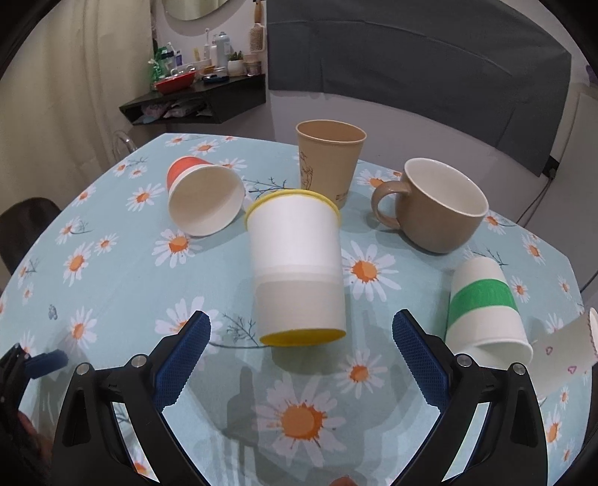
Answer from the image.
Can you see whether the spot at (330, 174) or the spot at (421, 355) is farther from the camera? the spot at (330, 174)
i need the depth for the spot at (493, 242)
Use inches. ~9.1 inches
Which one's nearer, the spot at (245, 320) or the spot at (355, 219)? the spot at (245, 320)
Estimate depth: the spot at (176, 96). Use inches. ~23.1 inches
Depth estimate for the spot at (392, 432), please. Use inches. ~4.2 inches
